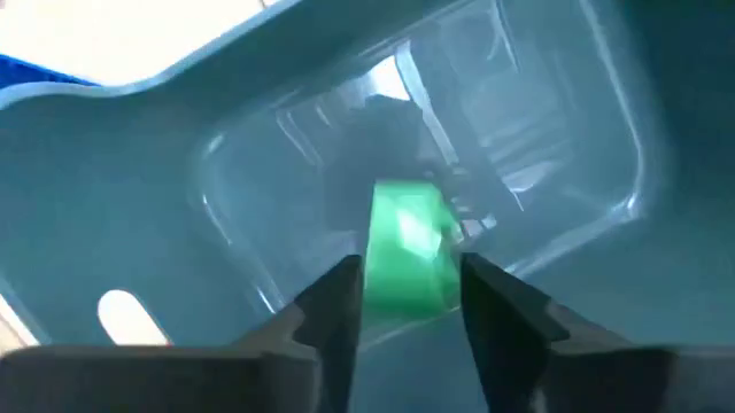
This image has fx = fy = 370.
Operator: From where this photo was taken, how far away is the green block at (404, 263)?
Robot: Roughly 103mm from the viewpoint.
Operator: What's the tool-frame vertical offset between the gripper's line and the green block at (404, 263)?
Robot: Approximately 5mm up.
